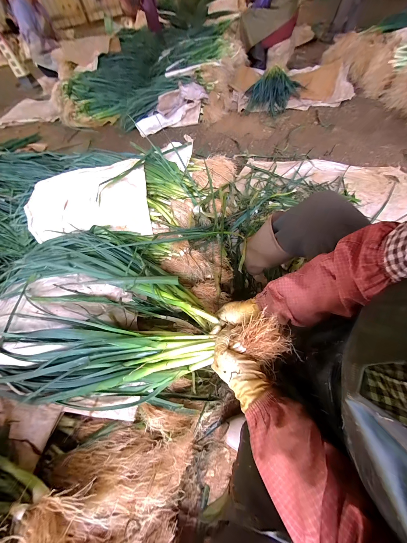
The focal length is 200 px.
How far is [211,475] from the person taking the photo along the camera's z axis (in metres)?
0.530

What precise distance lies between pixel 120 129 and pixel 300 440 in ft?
7.314

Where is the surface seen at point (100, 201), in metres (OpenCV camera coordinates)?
(-0.364, -0.248, 0.698)

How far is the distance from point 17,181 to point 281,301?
4.145 feet

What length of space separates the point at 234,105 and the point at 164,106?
556mm

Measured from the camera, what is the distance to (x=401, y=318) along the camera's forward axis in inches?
7.22

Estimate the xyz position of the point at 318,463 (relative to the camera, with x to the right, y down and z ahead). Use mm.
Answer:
(131, 219, 225)

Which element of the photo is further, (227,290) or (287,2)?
(287,2)

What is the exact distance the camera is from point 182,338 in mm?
407

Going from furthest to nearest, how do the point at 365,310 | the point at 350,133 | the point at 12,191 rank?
the point at 350,133 → the point at 12,191 → the point at 365,310

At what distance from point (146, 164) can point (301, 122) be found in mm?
1323

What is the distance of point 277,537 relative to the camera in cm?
21.6

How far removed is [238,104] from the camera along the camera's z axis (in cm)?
157.6

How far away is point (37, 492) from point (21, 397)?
220 mm

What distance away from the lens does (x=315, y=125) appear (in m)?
1.372

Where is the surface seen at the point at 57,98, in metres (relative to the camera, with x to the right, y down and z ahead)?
(-1.352, -1.607, 1.834)

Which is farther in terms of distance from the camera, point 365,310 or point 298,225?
point 298,225

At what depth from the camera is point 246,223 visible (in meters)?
0.846

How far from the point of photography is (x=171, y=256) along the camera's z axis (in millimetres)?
659

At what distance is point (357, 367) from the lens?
0.152 m

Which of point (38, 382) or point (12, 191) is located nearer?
point (38, 382)

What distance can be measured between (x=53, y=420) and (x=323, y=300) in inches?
24.17

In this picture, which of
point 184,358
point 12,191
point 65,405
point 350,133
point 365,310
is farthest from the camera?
point 350,133
